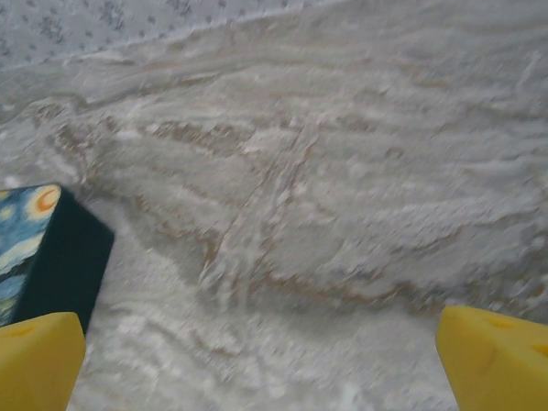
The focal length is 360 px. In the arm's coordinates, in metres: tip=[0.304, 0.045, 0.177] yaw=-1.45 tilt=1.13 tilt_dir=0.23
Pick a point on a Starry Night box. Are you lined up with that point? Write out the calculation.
Starry Night box: at (36, 250)
Going straight down, the gripper lands at: (324, 407)
Error right in the image ≈ -0.182 m
Error up in the image ≈ 0.092 m
Image right, in the arm's axes = (cos(yaw), sin(yaw)) = (cos(-1.45), sin(-1.45)) = (0.121, -0.993)
Image up, in the arm's axes = (-sin(yaw), cos(yaw)) = (0.993, 0.121)
Move = error right · image right + error up · image up = -0.182 · (0.121, -0.993) + 0.092 · (0.993, 0.121) = (0.069, 0.192) m
Goal = tip + move = (0.304, 0.045) + (0.069, 0.192) = (0.373, 0.237) m
Distance to move = √(0.069² + 0.192²) = 0.204 m
Lined up (within 0.02 m)? 0.204 ≥ 0.02, so no
